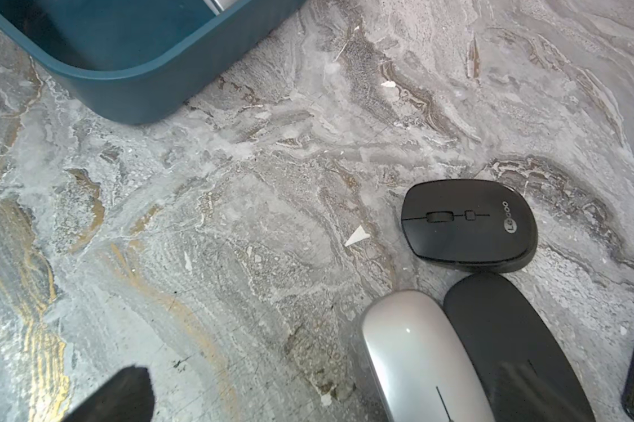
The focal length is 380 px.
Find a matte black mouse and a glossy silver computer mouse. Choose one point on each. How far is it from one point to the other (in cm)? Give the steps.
Matte black mouse: pixel (500, 326), depth ≈ 23.4 cm
Glossy silver computer mouse: pixel (435, 404), depth ≈ 20.3 cm
Offset across the image ≈ 5.6 cm
Depth offset = 23.4 − 20.3 = 3.1 cm
Total distance = √(offset across the image² + depth offset²) = √(5.6² + 3.1²) = 6.4 cm
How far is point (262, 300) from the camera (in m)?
0.23
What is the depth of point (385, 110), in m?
0.31
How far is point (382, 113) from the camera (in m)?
0.31
